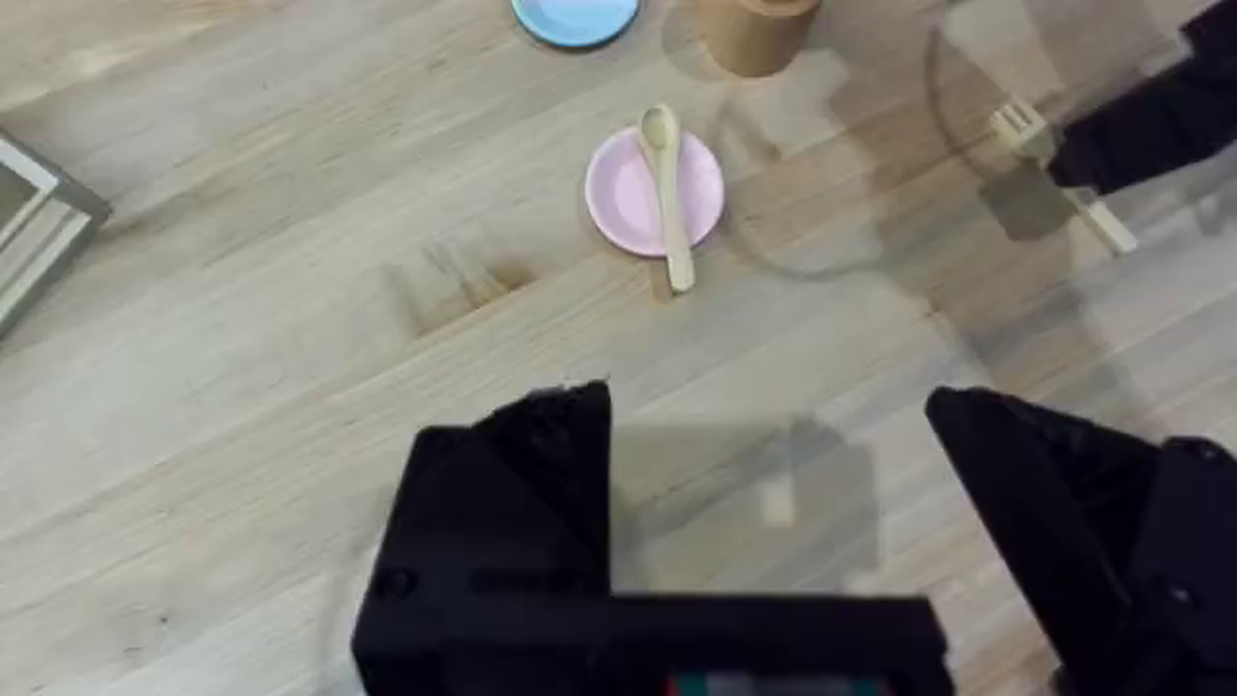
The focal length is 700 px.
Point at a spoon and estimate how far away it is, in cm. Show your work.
Position in the image: (665, 165)
Opposite edges: (654, 106), (690, 286)
Size in the image = sqrt((690 - 654)^2 + (286 - 106)^2) = 184 px
Actual size ≈ 10.8 cm
Depth = focal length * actual size / size in the image = 700 * 10.8 / 184 = 41.1 cm
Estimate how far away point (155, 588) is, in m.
0.37
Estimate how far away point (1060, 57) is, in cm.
43.6
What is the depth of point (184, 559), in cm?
36.9
